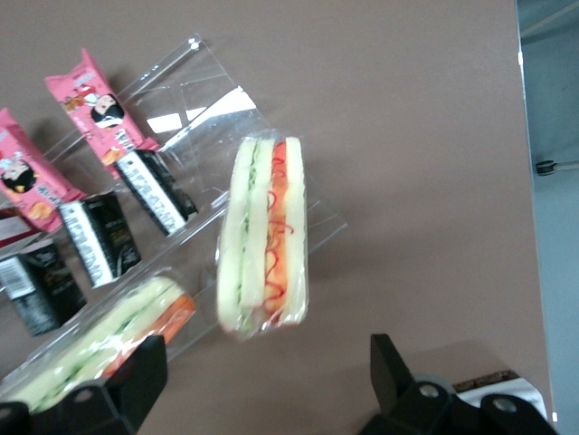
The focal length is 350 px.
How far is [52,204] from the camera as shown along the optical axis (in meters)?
0.36

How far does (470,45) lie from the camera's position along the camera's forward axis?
16.66 inches

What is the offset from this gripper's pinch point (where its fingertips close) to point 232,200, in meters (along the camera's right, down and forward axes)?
(-0.032, -0.065, 0.082)

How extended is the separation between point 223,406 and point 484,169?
468 millimetres

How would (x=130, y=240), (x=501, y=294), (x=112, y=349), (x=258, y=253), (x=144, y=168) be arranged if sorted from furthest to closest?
(x=501, y=294) > (x=130, y=240) > (x=144, y=168) > (x=112, y=349) > (x=258, y=253)

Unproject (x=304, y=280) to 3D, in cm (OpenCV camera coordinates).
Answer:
(0.7, 3.7, 20.9)

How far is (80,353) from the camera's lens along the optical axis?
233 mm

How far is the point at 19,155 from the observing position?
0.35 m

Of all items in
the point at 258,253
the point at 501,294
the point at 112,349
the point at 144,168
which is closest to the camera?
the point at 258,253

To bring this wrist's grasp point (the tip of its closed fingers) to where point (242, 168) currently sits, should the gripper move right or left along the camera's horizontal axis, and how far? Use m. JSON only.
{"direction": "left", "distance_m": 0.027}

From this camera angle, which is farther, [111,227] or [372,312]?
[372,312]

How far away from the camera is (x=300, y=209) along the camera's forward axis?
235 mm

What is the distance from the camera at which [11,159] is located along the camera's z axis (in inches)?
13.62

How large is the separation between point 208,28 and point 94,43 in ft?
0.43

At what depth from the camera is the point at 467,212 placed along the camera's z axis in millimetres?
452

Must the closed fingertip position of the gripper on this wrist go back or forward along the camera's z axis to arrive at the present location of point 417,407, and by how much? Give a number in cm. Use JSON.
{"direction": "back", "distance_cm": 6.6}

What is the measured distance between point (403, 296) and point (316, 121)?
25.5 cm

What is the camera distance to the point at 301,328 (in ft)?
1.52

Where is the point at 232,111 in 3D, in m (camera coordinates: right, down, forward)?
(-0.072, -0.127, 0.417)

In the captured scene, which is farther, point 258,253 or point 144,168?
point 144,168

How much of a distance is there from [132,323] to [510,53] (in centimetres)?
50.9

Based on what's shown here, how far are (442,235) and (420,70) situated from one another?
0.687 ft

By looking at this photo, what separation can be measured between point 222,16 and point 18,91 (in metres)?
0.25

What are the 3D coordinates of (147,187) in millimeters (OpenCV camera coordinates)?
(-120, -25, 284)

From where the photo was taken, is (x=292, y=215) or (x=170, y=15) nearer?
(x=292, y=215)

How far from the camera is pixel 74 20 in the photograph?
0.39 m

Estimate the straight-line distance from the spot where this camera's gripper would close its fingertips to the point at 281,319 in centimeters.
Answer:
4.1
